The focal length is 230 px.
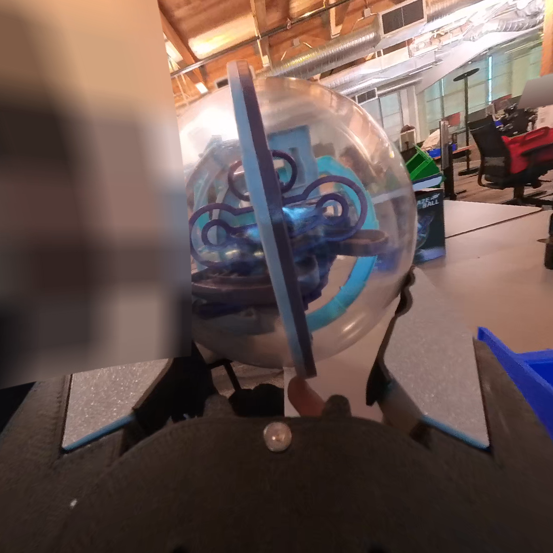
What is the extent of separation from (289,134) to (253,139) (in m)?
0.024

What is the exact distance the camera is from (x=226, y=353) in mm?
109

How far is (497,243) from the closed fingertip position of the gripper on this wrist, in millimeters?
660

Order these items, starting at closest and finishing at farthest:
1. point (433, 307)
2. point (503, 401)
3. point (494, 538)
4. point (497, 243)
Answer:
point (494, 538)
point (503, 401)
point (433, 307)
point (497, 243)

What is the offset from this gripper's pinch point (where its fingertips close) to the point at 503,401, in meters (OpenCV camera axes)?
(0.060, 0.047, -0.092)

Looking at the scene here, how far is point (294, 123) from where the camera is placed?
0.093 m

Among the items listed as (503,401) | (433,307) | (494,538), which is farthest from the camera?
(433,307)

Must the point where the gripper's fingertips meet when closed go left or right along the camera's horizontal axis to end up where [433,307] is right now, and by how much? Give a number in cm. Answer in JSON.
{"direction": "right", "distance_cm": 6.3}

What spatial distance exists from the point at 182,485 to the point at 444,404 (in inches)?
2.49

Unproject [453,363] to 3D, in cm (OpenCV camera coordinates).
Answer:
(5.4, 2.6, 7.0)

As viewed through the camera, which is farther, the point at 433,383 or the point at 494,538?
the point at 433,383

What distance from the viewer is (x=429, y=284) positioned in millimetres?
106

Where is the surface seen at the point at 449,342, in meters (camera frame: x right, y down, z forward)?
(0.057, 0.022, 0.077)

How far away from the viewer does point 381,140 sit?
0.339 feet

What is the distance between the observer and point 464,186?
4.201m

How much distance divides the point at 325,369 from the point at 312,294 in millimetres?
316

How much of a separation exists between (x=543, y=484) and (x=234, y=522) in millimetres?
61

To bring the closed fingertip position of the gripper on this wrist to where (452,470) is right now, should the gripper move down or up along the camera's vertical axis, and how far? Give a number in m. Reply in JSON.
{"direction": "down", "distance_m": 0.054}

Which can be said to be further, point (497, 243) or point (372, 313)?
point (497, 243)

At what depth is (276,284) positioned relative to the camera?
77 mm

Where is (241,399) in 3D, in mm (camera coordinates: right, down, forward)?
(-83, 293, 555)

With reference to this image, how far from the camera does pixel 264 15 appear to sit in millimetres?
3050

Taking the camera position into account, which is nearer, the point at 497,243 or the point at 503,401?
the point at 503,401

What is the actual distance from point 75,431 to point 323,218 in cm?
9.5

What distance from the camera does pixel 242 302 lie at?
0.302 feet

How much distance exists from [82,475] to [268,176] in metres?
0.085

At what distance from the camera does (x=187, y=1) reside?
293.0 cm
